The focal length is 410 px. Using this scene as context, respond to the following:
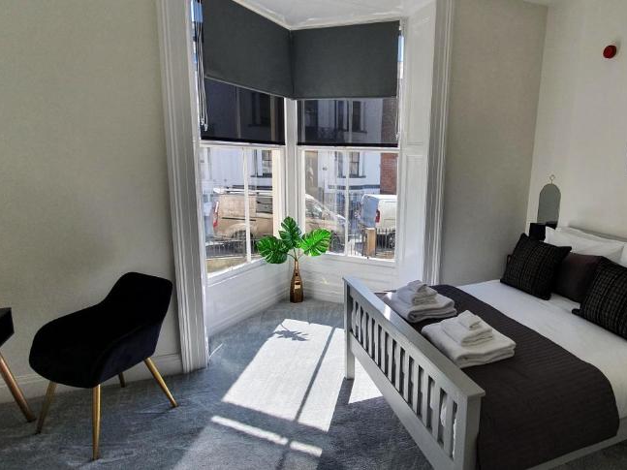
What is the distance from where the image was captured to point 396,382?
202 centimetres

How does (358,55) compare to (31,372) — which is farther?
(358,55)

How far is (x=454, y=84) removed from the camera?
3.04 m

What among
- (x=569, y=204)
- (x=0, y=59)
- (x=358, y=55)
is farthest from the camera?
(x=358, y=55)

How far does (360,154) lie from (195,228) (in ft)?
5.81

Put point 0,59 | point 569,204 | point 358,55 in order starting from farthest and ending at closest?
1. point 358,55
2. point 569,204
3. point 0,59

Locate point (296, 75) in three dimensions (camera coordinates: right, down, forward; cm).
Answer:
(-13, -150, 392)

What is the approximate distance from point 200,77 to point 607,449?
137 inches

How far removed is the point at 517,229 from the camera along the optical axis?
11.1 ft

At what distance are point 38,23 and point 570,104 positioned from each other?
11.4ft

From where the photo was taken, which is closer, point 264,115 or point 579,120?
point 579,120

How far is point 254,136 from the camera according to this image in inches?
148

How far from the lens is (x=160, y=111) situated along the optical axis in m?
2.69

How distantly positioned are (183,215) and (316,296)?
1905 mm

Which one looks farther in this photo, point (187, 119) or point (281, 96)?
point (281, 96)

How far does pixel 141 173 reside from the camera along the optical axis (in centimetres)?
275

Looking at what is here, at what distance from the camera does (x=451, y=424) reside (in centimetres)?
154

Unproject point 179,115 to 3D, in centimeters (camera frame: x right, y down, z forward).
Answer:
(-79, -73, 270)

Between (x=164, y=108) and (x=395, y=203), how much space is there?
6.92ft

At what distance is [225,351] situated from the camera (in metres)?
3.31

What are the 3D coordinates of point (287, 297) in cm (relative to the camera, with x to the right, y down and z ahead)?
(-23, 64, 436)

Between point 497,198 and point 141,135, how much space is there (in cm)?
267

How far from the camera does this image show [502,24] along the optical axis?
3002 mm
